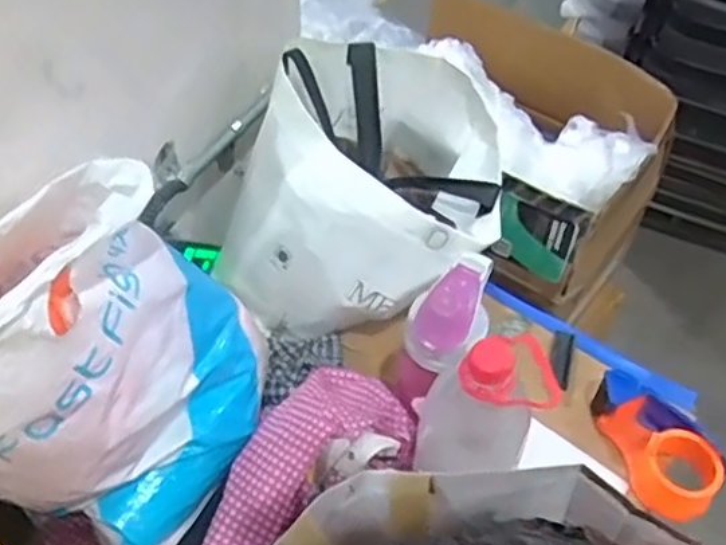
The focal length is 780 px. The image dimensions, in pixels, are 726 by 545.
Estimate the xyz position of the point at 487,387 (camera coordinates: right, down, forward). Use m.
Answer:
(0.089, 0.082, 0.561)

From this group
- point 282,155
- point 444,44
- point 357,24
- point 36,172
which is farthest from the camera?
point 357,24

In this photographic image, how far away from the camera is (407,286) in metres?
0.797

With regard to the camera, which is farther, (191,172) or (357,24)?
(357,24)

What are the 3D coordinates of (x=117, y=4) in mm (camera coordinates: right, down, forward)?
(-219, -239, 684)

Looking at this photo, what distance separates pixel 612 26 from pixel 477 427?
137.6 cm

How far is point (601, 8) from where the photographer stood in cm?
174.2

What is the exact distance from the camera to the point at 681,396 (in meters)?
0.914

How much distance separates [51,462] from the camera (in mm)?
584

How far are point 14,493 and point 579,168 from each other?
2.314 ft

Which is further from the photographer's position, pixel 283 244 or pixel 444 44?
pixel 444 44

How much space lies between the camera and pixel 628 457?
2.817 ft

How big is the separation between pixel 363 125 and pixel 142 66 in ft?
0.880

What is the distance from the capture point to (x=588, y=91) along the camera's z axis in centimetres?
119.3

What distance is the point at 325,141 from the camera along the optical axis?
80.1 cm

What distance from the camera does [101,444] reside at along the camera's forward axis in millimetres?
599

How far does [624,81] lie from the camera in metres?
1.123

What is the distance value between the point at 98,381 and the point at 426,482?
26.2 cm

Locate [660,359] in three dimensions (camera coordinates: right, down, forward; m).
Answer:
(0.624, 0.182, 1.656)

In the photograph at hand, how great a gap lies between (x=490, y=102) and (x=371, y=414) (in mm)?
504

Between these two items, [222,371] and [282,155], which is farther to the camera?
[282,155]

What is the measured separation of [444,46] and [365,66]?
323 mm

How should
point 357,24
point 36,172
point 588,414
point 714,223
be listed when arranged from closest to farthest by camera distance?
point 36,172 < point 588,414 < point 357,24 < point 714,223
